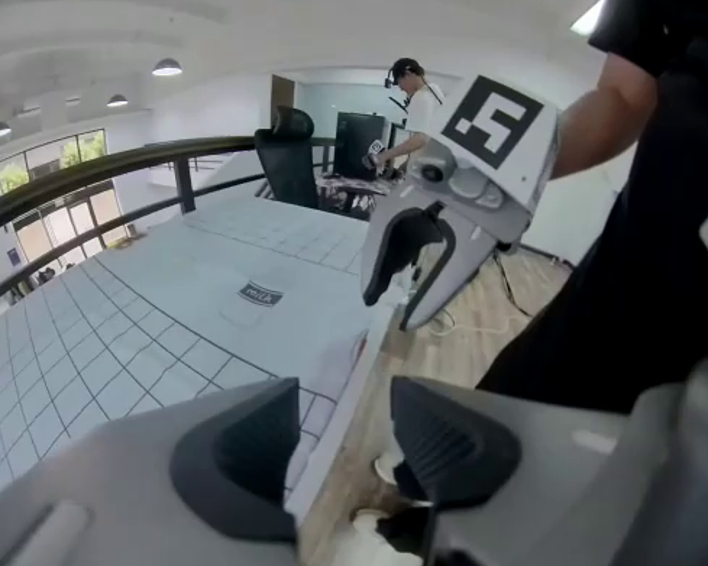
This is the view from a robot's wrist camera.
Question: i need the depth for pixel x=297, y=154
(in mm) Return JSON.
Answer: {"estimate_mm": 1075}

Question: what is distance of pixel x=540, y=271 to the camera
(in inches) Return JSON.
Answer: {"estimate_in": 100.3}

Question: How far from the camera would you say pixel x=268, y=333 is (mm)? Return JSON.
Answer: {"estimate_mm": 336}

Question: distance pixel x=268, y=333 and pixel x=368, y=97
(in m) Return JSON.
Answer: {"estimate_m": 4.975}

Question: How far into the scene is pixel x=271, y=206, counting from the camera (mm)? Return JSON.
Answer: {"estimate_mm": 822}

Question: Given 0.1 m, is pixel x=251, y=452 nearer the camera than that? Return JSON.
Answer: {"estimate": true}

